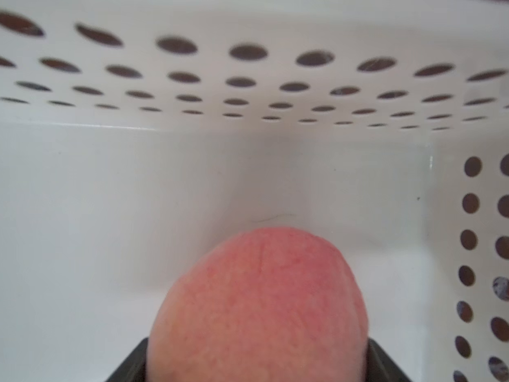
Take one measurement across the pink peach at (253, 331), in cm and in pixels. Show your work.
Real size ≈ 6.4 cm
Edges: (151, 331), (368, 331)
Size in the image = 368 − 151 = 217 px
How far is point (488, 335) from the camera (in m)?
0.112
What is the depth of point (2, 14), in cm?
5.0
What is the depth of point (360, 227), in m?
0.130
